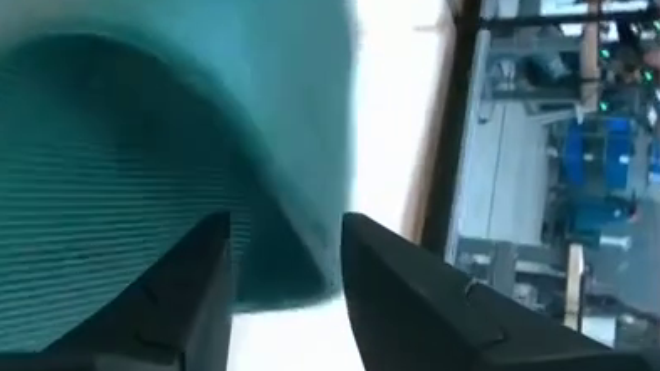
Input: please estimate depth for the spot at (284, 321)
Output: 9.1 inches
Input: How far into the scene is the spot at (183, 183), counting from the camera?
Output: 5.9 inches
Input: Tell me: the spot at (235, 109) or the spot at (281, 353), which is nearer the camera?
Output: the spot at (235, 109)
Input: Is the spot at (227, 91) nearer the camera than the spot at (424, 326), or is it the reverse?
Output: the spot at (424, 326)
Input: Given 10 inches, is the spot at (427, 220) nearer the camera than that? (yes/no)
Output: no
